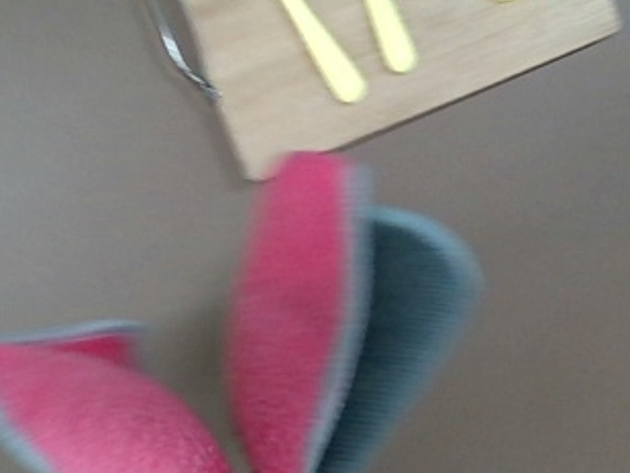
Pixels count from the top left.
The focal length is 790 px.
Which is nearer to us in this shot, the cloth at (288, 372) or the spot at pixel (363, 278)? The cloth at (288, 372), it seems.
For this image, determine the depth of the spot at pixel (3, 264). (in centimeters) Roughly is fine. The spot at pixel (3, 264) sits about 51 centimeters away.
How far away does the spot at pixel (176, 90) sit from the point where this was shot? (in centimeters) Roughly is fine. Roughly 55 centimeters.
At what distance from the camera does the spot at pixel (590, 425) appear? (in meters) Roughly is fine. It's roughly 0.65 meters from the lens.
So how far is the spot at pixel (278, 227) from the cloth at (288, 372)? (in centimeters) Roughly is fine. That's roughly 6 centimeters.
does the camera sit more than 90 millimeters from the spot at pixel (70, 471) Yep.
